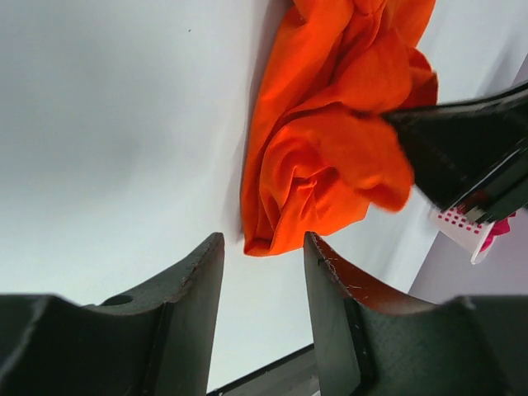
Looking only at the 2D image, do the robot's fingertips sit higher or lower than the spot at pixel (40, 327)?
The robot's fingertips are higher in the 2D image.
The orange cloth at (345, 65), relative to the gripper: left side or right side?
Pretty sure it's right.
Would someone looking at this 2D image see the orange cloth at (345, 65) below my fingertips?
No.
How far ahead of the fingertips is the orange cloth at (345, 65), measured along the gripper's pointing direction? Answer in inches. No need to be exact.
Approx. 5 inches.
